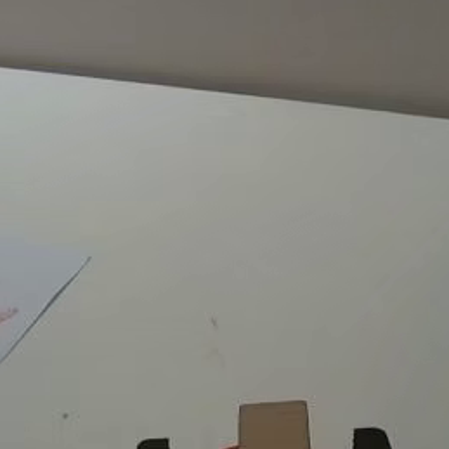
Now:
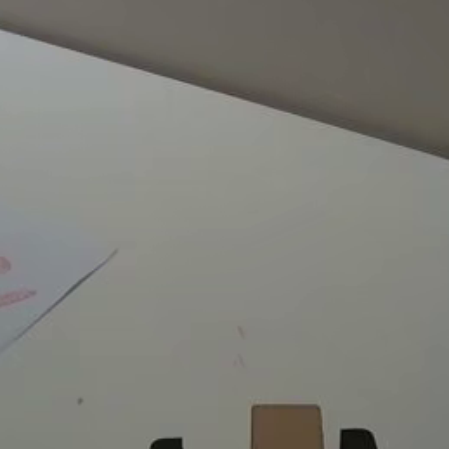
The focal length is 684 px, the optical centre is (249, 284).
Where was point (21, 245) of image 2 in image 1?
[0, 268]
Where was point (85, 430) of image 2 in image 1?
[78, 435]
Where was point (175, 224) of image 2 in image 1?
[145, 223]
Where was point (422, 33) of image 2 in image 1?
out of view
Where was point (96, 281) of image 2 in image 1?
[74, 291]
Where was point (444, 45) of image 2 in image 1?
[385, 0]
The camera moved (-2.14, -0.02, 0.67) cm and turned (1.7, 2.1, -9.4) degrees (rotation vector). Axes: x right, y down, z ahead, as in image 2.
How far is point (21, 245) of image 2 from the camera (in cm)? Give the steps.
Same point in image 1: (0, 268)
Lens distortion: small
Without the rotation = (0, 268) rotated by (-1.7, -2.1, 9.4) degrees = (-24, 245)
Shift in x = -24 - 21 = -45 px
Pixels from centre = -24 - 249 = -273 px
Depth = (focal length * move right - pixels from centre * move ahead) / shift = (684 * (-2.14) - (-273) * 0.67) / (-45) = (-1463.76 - (-182.91)) / (-45) = -1280.85 / (-45) = 28.5 cm
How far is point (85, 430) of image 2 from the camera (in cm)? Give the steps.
Same point in image 1: (78, 435)
Lens distortion: small
Without the rotation = (78, 435) rotated by (-1.7, -2.1, 9.4) degrees = (25, 425)
Shift in x = 25 - 85 = -60 px
Pixels from centre = 25 - 249 = -224 px
Depth = (focal length * move right - pixels from centre * move ahead) / shift = (684 * (-2.14) - (-224) * 0.67) / (-60) = (-1463.76 - (-150.08)) / (-60) = -1313.68 / (-60) = 21.9 cm
